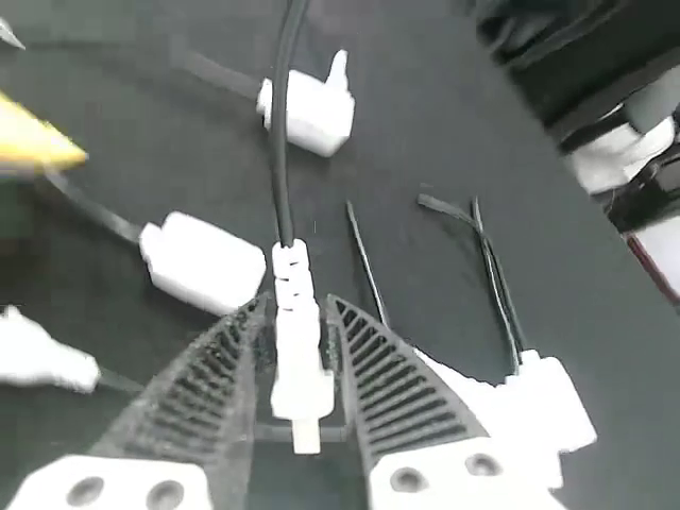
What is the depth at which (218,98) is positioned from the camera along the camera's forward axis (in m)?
0.310

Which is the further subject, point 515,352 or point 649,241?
point 649,241

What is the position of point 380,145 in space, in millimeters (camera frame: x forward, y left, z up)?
(352, -34, 75)

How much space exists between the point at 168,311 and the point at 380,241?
13.8 cm

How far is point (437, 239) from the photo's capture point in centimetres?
33.2

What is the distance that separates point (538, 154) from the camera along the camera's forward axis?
1.402ft

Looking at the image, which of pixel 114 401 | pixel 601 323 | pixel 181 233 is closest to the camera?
pixel 114 401

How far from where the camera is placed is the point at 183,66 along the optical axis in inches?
12.19

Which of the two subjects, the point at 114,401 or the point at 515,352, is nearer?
the point at 114,401

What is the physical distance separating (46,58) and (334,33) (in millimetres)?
210

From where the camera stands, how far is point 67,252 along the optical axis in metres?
0.231

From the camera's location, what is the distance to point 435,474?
74mm

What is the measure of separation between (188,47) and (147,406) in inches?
11.25

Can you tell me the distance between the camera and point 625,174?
0.889 m

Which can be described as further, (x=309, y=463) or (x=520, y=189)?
(x=520, y=189)

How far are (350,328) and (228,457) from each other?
0.043m

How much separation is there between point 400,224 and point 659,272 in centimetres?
129.5

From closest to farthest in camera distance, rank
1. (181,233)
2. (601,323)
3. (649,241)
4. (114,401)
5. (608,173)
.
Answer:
(114,401)
(181,233)
(601,323)
(608,173)
(649,241)

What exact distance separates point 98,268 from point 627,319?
369mm

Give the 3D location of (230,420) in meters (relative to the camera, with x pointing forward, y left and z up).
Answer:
(0.090, 0.019, -0.032)

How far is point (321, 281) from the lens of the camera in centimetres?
27.9

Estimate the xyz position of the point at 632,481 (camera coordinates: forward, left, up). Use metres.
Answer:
(0.304, -0.189, -0.148)

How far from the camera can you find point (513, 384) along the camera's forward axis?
28.9cm
